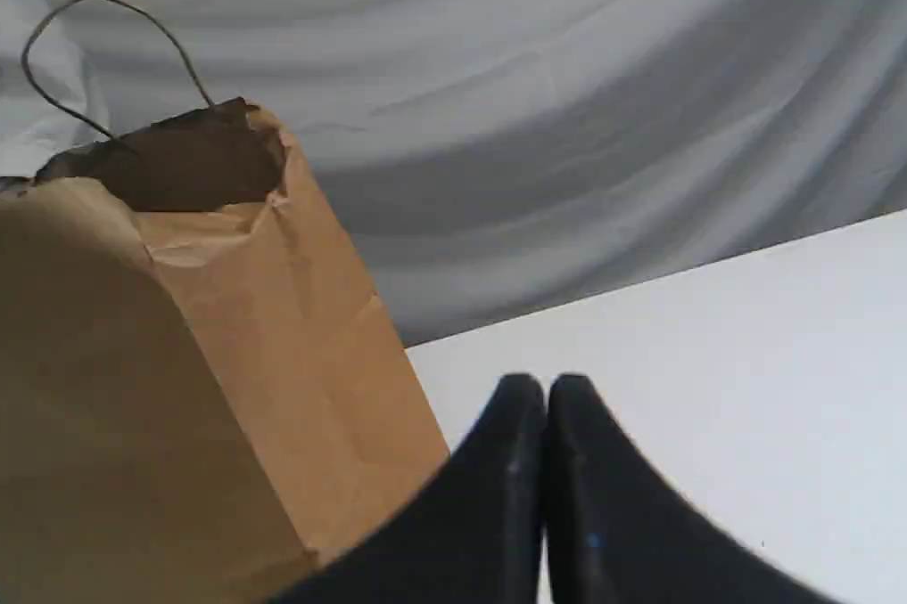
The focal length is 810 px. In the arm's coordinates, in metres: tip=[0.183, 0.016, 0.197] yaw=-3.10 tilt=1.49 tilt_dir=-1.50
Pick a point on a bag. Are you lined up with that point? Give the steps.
Bag: pixel (187, 364)
Going straight down, the gripper lands: below the image
Gap right in the image: about -0.173 m
Gap up in the image: about 0.191 m
Image right, in the arm's axes = (cos(yaw), sin(yaw)) = (cos(-3.10), sin(-3.10)) = (-0.999, -0.042)
Image up, in the arm's axes = (-sin(yaw), cos(yaw)) = (0.042, -0.999)
Move = gap right * image right + gap up * image up = -0.173 * (-0.999, -0.042) + 0.191 * (0.042, -0.999) = (0.181, -0.184) m
Goal = tip + move = (0.183, 0.016) + (0.181, -0.184) = (0.364, -0.168) m
Length of the move = sqrt(0.181^2 + (-0.184)^2) = 0.258 m
Lined up (within 0.02 m)? 0.258 >= 0.02, so no
